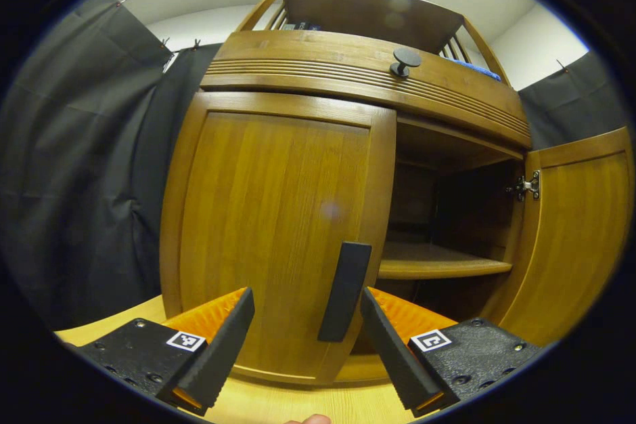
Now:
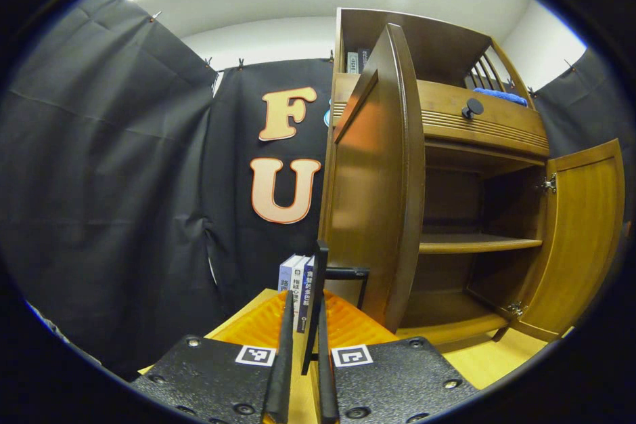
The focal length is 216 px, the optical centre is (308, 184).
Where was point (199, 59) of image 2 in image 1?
[155, 39]
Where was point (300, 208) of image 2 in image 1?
hidden
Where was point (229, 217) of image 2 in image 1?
[159, 201]
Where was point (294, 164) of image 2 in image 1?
hidden
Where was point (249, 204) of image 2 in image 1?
hidden
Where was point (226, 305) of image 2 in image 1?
[153, 294]
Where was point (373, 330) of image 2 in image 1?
on the gripper
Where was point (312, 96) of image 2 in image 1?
hidden
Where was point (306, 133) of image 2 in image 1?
hidden
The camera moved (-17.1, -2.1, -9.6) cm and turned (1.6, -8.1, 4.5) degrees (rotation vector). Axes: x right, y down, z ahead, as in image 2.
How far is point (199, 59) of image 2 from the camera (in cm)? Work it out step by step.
Same point in image 1: (155, 39)
Lens distortion: too large to triangulate
Depth by eye ≈ 88.0 cm
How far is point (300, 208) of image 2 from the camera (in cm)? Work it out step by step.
Same point in image 1: hidden, so can't triangulate
Depth by eye ≈ 88.0 cm
